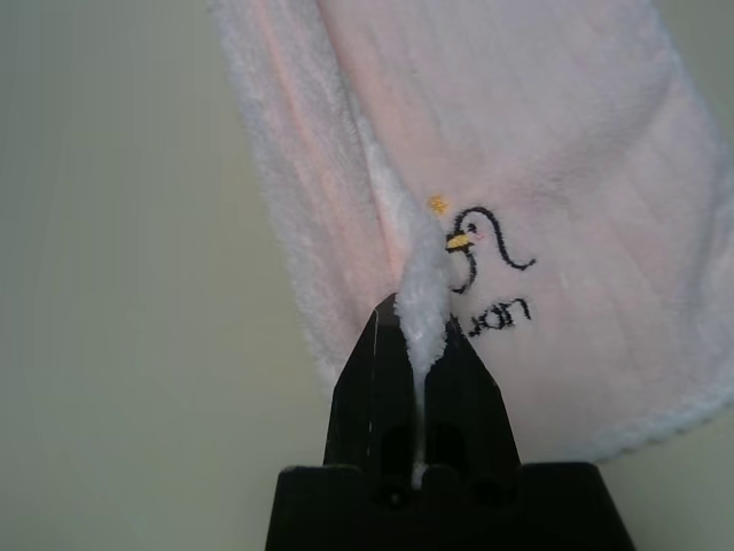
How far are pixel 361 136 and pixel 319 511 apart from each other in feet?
0.376

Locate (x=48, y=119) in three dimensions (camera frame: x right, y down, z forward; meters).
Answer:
(-0.114, -0.057, 0.163)

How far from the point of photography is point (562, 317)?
153mm

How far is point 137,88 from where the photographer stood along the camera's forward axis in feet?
0.548

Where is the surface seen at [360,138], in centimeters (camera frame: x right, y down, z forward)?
(0.0, -4.4, 14.5)

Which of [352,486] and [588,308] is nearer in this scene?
[352,486]

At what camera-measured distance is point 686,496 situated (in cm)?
14.2

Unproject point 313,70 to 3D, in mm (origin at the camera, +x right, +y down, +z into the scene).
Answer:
(-15, -66, 145)

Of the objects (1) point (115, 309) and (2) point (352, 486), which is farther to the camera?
(1) point (115, 309)

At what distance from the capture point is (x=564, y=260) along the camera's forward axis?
0.519 ft

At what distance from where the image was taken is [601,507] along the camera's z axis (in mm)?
63

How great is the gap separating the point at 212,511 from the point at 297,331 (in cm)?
6.0

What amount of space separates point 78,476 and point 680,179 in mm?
229

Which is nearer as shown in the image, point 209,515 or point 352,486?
point 352,486

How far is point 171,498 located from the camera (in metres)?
0.136

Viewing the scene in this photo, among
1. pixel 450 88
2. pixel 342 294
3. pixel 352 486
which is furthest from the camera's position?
pixel 450 88

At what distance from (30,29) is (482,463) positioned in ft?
0.707

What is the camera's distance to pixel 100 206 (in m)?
0.156

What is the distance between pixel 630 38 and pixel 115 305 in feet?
0.721

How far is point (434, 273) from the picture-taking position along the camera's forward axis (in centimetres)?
12.1

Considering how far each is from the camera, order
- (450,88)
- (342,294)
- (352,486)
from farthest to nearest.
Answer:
(450,88)
(342,294)
(352,486)

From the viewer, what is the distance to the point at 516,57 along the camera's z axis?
0.176 metres

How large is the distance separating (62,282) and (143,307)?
29 millimetres
